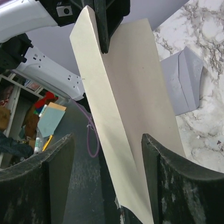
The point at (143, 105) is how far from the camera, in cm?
18.5 centimetres

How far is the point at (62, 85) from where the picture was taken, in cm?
53.0 centimetres

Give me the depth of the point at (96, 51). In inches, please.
5.5 inches

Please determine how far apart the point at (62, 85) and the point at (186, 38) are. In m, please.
0.417 metres

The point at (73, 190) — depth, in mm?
634 millimetres

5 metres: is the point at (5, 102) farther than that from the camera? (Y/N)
N

